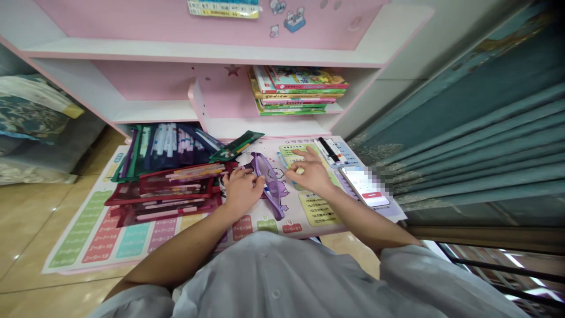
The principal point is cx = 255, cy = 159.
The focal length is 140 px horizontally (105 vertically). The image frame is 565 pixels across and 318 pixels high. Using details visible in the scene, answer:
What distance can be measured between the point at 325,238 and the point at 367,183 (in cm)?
73.5

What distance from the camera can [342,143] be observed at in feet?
1.749

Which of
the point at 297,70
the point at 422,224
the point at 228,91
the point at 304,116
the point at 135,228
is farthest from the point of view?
the point at 422,224

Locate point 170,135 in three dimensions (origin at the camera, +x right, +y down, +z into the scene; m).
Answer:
(-0.248, -0.091, 0.399)

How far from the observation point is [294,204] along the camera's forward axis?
0.370 m

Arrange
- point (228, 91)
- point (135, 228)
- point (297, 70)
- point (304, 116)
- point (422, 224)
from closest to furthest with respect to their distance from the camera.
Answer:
point (135, 228) → point (297, 70) → point (228, 91) → point (304, 116) → point (422, 224)

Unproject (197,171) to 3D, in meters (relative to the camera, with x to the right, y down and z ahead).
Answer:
(-0.155, 0.044, 0.369)

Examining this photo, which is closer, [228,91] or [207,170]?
[207,170]

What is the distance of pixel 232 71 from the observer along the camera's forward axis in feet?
1.396

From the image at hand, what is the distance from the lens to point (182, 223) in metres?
0.323

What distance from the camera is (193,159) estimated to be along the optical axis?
39.3 cm

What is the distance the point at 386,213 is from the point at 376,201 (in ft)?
0.159

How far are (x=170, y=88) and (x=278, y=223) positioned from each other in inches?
23.06

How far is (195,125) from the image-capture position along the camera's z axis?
47.2 cm

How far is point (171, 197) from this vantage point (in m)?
0.324

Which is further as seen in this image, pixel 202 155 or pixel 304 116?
pixel 304 116

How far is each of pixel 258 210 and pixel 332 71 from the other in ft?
1.789

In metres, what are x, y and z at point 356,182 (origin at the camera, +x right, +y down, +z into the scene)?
(0.310, 0.095, 0.420)

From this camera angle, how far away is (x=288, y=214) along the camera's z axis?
352 mm

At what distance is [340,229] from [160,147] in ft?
1.794

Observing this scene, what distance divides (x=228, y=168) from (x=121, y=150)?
361 mm

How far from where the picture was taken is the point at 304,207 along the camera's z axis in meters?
0.366

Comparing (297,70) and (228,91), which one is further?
(228,91)
